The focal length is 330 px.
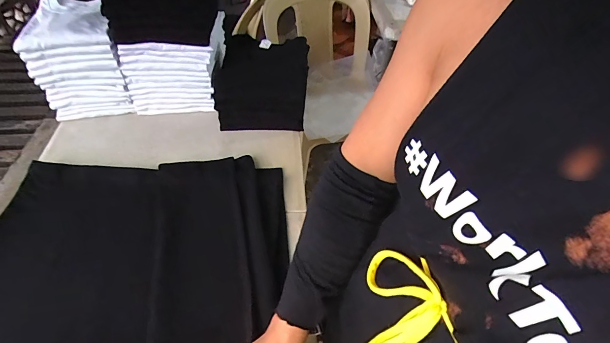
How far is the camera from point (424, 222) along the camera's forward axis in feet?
0.836

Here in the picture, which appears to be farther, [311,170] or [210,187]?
[311,170]

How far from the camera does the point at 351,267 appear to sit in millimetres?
391

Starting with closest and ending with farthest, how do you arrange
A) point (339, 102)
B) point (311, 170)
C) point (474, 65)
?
point (474, 65) → point (339, 102) → point (311, 170)

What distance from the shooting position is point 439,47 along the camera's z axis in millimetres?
237

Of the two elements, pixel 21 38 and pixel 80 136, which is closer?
pixel 21 38

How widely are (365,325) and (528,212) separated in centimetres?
23.5

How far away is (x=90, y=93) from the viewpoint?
79.6 cm

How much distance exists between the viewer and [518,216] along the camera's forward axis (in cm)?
18.7

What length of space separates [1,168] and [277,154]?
1977mm

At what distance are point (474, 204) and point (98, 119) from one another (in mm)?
914

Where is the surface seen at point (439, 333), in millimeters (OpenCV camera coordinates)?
(100, 121, 255)

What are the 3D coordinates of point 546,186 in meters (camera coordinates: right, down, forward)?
(0.119, 0.007, 0.171)

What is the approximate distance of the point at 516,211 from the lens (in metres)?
0.187

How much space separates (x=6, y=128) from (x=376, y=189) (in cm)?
261.3

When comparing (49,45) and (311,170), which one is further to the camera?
(311,170)

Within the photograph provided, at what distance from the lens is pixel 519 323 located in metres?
0.182

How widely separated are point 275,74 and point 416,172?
73.9 centimetres

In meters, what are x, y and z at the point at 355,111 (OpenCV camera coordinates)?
(0.204, -0.246, 1.377)

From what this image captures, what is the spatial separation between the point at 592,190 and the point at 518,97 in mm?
56

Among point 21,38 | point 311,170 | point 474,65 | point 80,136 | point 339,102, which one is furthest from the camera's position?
point 311,170

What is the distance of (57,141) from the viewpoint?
0.758 meters

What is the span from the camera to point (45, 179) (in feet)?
2.225
